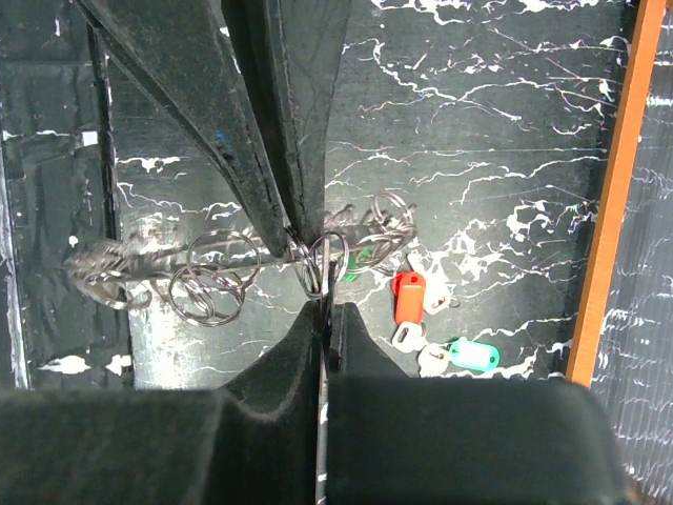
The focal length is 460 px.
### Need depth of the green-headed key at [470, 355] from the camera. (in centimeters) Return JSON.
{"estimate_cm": 37.8}

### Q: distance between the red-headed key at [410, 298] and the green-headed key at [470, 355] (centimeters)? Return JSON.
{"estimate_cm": 7.4}

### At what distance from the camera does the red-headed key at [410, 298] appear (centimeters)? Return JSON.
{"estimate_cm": 36.5}

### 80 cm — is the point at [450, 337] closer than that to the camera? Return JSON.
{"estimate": true}

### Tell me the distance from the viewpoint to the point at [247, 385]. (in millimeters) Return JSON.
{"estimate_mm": 79}

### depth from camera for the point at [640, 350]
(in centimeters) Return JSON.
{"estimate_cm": 41.0}

